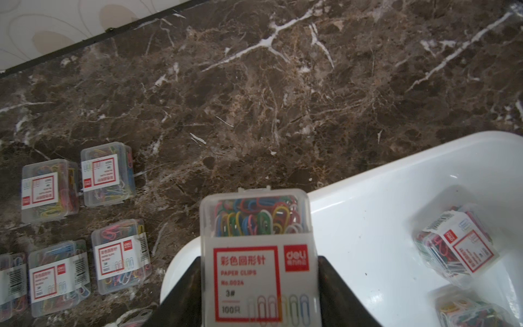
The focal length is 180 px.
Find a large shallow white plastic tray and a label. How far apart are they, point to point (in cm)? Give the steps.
Large shallow white plastic tray: at (369, 209), depth: about 21.7 cm
Label: at (100, 175), depth: about 22.3 cm
Offset across the image: about 32.6 cm
Depth offset = 22.3 - 21.7 = 0.6 cm
Distance = sqrt(offset across the image^2 + depth offset^2) = sqrt(32.6^2 + 0.6^2) = 32.6 cm
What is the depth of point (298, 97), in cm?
24.7
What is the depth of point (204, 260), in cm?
8.1
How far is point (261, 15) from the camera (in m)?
0.267
